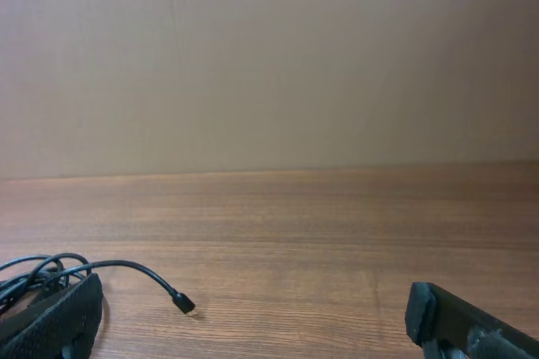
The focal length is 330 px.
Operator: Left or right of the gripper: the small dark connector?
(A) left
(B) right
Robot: (A)
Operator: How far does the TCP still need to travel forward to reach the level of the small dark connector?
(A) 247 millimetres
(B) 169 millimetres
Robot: (B)
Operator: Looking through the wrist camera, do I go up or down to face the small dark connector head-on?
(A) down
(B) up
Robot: (A)
